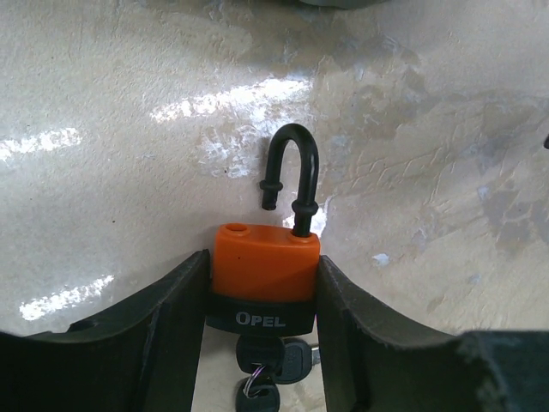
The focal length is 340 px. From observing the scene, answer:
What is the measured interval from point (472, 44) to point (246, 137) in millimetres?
136

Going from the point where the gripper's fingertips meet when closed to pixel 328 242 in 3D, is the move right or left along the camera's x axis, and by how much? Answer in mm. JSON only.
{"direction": "right", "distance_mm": 32}

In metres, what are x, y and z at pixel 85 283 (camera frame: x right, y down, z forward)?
(-0.081, 0.031, 0.138)

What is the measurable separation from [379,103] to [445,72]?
4.4cm

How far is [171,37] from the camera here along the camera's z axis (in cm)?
13.6

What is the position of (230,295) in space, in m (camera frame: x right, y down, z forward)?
(-0.020, 0.034, 0.132)

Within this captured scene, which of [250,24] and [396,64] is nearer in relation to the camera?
[250,24]

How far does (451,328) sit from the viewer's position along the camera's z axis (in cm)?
20.2

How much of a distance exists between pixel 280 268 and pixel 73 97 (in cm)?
10.4

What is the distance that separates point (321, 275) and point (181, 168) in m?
0.074

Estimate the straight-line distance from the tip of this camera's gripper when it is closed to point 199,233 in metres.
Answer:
0.031

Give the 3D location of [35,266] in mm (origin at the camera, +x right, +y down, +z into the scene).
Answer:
(-97, 23, 132)

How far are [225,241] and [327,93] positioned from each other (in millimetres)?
86

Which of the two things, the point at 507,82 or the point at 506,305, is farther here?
the point at 506,305

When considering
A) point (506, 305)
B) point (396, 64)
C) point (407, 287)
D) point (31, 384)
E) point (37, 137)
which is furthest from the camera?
point (506, 305)

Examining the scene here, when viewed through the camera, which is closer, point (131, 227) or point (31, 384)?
point (31, 384)

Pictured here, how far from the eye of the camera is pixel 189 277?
0.370 feet

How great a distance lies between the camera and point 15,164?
125 mm

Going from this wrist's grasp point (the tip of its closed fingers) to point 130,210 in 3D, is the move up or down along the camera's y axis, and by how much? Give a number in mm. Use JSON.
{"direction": "up", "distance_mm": 24}

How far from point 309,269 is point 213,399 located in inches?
3.47

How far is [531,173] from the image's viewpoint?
20.6 cm

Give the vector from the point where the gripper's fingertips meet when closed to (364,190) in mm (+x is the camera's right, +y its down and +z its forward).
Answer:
(51, -34, 24)

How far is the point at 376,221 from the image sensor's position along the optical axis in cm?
17.6

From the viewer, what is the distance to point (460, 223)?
0.194m

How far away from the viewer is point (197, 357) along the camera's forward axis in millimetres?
120

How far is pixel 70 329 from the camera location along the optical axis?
73mm

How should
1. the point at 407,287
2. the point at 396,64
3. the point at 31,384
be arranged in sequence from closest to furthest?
the point at 31,384, the point at 396,64, the point at 407,287
